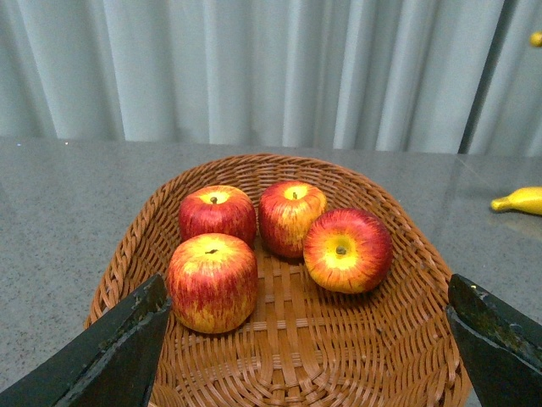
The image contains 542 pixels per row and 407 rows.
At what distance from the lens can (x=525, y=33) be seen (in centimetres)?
54.8

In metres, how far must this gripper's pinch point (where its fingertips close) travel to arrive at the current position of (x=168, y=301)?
0.041

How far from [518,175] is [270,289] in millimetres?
517

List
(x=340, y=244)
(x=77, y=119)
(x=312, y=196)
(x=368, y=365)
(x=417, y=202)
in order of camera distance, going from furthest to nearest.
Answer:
1. (x=77, y=119)
2. (x=417, y=202)
3. (x=312, y=196)
4. (x=340, y=244)
5. (x=368, y=365)

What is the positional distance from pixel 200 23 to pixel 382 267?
20.18 inches

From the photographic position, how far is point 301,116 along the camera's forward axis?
64.3cm

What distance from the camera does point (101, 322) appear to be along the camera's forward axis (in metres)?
0.075

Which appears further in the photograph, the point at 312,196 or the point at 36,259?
the point at 36,259

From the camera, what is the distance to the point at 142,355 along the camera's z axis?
0.082 metres

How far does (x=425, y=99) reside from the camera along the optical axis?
64.4 cm

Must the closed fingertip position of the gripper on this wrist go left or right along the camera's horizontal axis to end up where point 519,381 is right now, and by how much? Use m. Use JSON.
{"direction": "right", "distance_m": 0.044}

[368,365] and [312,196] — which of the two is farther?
[312,196]

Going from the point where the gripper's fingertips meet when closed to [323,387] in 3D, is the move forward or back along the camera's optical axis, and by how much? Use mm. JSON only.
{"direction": "forward", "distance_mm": 121}

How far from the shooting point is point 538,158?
642 millimetres

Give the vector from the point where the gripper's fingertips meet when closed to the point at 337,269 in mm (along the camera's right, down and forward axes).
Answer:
(42, 25, 157)

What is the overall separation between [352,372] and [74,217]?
1.206 feet

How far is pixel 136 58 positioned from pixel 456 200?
568 millimetres

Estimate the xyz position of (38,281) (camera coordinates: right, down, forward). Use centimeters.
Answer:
(-22.0, 6.9, 31.7)

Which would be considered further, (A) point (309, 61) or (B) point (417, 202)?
(A) point (309, 61)

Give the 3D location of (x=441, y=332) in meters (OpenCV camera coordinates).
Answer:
(0.108, 0.078, 0.211)

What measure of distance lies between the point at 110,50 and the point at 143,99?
0.096 meters

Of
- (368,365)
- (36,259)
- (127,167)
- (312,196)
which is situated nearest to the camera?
(368,365)

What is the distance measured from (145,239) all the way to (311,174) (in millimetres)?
214

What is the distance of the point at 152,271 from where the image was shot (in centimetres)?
27.5

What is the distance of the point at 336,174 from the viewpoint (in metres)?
0.399

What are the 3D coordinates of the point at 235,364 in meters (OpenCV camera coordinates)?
(-0.025, 0.108, 0.235)

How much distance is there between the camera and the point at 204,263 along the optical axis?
0.763 ft
